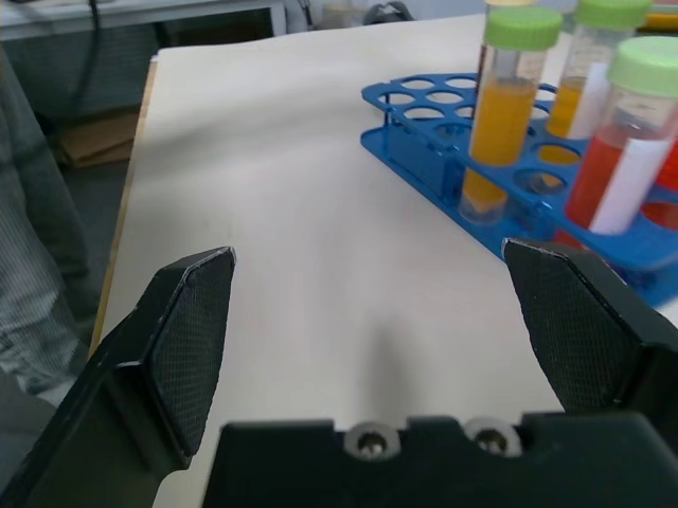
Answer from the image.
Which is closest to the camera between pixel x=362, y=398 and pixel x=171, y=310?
pixel x=171, y=310
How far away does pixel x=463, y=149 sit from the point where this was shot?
about 24.5 centimetres
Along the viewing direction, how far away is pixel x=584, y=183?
about 17.7 centimetres
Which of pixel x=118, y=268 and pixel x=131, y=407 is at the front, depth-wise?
pixel x=131, y=407
